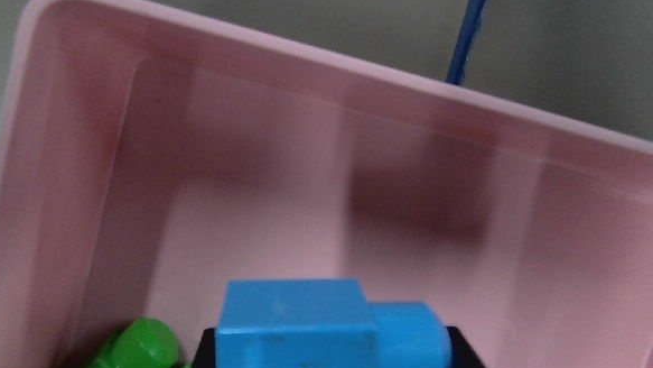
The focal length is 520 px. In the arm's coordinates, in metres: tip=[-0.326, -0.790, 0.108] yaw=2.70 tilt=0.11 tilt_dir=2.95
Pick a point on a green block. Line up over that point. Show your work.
Green block: pixel (133, 361)
Spot straight below the gripper: (302, 259)
Offset right in the image ≈ -0.079 m
Offset up in the image ≈ -0.036 m
Image right, in the arm's axes = (cos(yaw), sin(yaw)) = (cos(2.70), sin(2.70)) = (-0.904, 0.427)
Image up, in the arm's axes = (-sin(yaw), cos(yaw)) = (-0.427, -0.904)
Move = offset right × image right + offset up × image up = -0.079 × (-0.904, 0.427) + (-0.036) × (-0.427, -0.904) = (0.087, -0.001) m
Target = tip + move = (-0.326, -0.790) + (0.087, -0.001) = (-0.239, -0.791) m
Distance to move = √(0.087² + (-0.001)²) = 0.087 m
Lined up already (within 0.02 m)? 0.087 ≥ 0.02, so no
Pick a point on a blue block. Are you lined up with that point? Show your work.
Blue block: pixel (296, 341)
Spot straight below the gripper: (302, 259)
Offset right in the image ≈ -0.017 m
Offset up in the image ≈ 0.021 m, ignoring height (the point only appears below the landing spot because of the viewpoint)
Image right, in the arm's axes = (cos(yaw), sin(yaw)) = (cos(2.70), sin(2.70)) = (-0.904, 0.427)
Image up, in the arm's axes = (-sin(yaw), cos(yaw)) = (-0.427, -0.904)
Move = offset right × image right + offset up × image up = -0.017 × (-0.904, 0.427) + 0.021 × (-0.427, -0.904) = (0.006, -0.026) m
Target = tip + move = (-0.326, -0.790) + (0.006, -0.026) = (-0.320, -0.816) m
Distance to move = √(0.006² + (-0.026)²) = 0.027 m
Lined up (within 0.02 m)? 0.027 ≥ 0.02, so no
